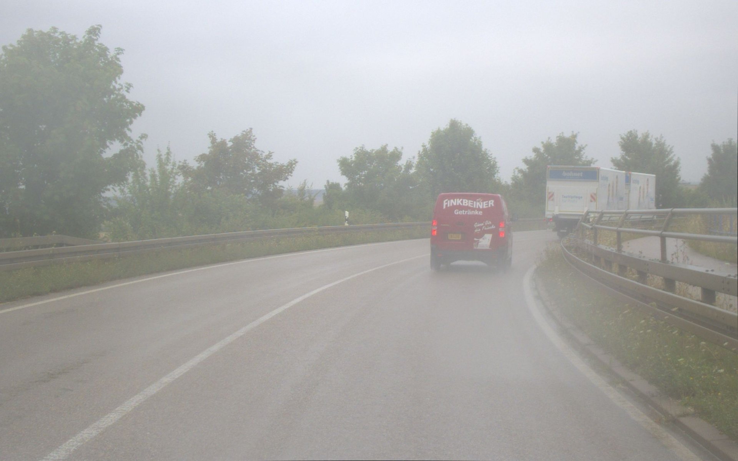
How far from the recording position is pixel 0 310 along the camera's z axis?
58.8ft

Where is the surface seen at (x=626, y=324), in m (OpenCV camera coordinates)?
(3.03, 1.13, 15.32)

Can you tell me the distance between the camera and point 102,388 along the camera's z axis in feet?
36.4

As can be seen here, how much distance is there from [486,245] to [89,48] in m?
11.5

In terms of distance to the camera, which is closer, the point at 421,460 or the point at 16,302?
the point at 421,460

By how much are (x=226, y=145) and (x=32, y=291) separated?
31356 millimetres

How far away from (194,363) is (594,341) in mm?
5038

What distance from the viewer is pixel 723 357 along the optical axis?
11.4 metres

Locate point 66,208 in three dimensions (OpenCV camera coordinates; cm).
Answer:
(-729, -43, 3205)

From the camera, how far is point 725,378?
380 inches

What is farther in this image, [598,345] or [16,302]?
[16,302]

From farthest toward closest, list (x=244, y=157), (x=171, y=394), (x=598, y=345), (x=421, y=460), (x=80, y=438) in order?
(x=244, y=157)
(x=598, y=345)
(x=171, y=394)
(x=80, y=438)
(x=421, y=460)

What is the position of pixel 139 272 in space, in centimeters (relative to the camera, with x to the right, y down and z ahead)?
(-451, 92, 2618)

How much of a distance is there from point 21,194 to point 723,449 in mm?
25001

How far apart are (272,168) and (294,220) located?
2383 millimetres

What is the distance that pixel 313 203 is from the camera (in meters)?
65.5

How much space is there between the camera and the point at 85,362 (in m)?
12.8

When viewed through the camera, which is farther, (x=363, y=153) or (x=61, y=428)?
(x=363, y=153)

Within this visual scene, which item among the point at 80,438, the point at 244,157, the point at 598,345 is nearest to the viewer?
the point at 80,438

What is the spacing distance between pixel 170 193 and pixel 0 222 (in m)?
14.0

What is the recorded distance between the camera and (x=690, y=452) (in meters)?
8.40

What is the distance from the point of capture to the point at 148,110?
3293cm

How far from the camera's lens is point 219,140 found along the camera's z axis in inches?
2023
